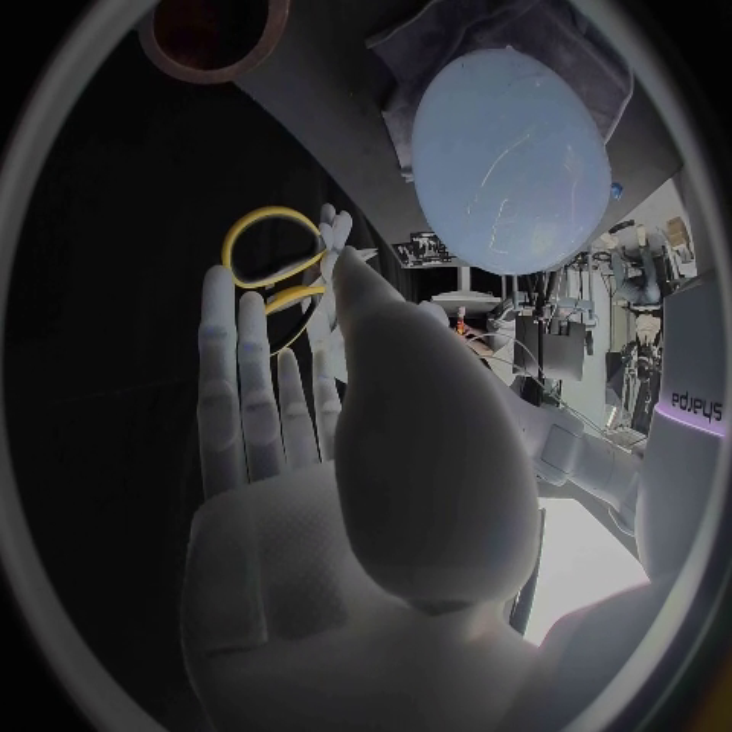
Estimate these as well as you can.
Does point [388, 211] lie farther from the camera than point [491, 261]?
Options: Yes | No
Yes
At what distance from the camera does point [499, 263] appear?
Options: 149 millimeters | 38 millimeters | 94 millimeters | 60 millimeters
149 millimeters
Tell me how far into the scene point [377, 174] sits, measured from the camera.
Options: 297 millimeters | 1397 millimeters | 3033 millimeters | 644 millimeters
297 millimeters
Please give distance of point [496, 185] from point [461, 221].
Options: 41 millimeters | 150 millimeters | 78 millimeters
41 millimeters
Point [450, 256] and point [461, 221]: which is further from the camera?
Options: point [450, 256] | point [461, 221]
point [450, 256]
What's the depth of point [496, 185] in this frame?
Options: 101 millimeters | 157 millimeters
101 millimeters
